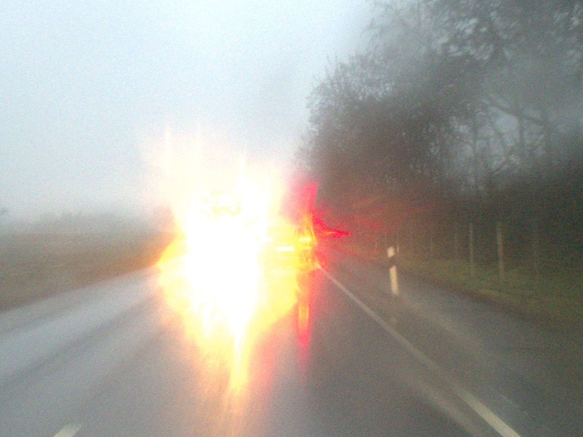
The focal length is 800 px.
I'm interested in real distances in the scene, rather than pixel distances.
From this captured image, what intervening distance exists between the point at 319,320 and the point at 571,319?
9.41m

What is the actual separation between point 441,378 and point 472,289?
13060 mm

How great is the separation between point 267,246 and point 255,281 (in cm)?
100

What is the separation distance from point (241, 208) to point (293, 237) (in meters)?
35.1

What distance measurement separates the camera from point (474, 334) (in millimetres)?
12749

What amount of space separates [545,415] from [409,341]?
13.8ft

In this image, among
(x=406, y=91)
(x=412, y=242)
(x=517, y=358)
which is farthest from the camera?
(x=412, y=242)

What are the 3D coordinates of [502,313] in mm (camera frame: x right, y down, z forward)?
(4602, 1977, 17354)

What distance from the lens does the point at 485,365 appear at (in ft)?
30.1

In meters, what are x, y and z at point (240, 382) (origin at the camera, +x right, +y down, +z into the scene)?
(-0.49, 1.51, 7.68)

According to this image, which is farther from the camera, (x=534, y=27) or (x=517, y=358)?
(x=534, y=27)

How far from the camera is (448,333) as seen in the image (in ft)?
39.5

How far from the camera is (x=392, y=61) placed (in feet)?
85.6

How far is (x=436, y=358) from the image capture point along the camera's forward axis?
9.28 meters

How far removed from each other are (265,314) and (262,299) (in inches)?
16.7

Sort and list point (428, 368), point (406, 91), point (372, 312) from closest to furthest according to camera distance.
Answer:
point (428, 368) < point (372, 312) < point (406, 91)

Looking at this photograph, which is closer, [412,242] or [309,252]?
[309,252]

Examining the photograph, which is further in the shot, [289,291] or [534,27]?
[289,291]

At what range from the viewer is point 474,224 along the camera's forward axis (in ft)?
97.3

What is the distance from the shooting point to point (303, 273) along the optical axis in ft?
74.7

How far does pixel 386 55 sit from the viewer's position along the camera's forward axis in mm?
26166

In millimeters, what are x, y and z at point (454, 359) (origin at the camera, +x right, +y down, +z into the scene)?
(1786, 1480, 8709)

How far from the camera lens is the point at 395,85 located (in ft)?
72.8
